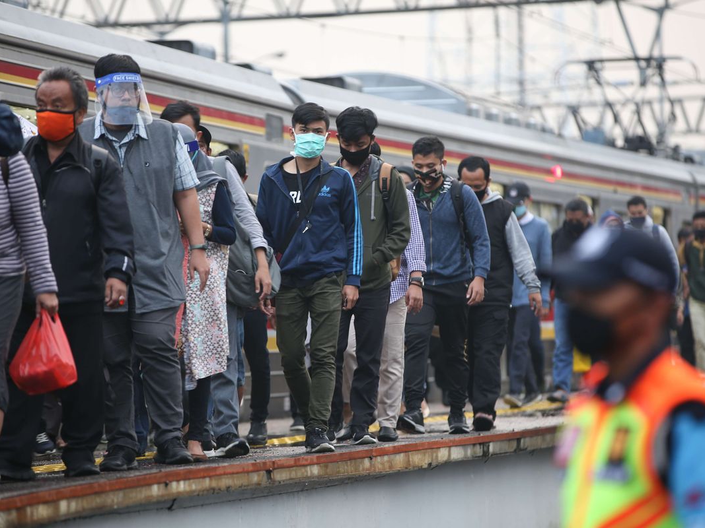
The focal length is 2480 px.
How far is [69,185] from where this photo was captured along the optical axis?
389 inches

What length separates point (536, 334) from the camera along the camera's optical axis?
2181cm

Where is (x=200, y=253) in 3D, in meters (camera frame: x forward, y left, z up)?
(11.13, 0.68, 0.05)

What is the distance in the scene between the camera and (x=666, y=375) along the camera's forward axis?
167 inches

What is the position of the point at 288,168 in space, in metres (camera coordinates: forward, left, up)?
(12.67, 0.33, 0.49)

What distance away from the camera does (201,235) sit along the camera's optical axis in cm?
1113

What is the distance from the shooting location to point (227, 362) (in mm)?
12063

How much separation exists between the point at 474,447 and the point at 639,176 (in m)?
19.3

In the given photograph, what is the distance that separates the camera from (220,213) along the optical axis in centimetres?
1191

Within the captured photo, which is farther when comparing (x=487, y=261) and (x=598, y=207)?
(x=598, y=207)

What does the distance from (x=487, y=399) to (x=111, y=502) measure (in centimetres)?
661

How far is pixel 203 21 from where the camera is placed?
121 feet

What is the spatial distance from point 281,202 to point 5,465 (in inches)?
130

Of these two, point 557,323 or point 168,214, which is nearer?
point 168,214

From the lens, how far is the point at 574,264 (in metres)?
4.31

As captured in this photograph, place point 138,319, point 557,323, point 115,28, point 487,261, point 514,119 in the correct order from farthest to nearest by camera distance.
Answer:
point 115,28
point 514,119
point 557,323
point 487,261
point 138,319

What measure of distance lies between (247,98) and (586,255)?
14.5 metres

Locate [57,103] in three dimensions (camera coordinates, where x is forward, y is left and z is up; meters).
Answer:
(9.81, 1.17, 0.63)

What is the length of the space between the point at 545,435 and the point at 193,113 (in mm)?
3635

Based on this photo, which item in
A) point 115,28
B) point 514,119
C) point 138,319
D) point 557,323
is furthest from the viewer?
point 115,28

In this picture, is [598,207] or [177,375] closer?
[177,375]

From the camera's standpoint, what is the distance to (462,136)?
24.7 meters

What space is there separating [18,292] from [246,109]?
31.2 ft
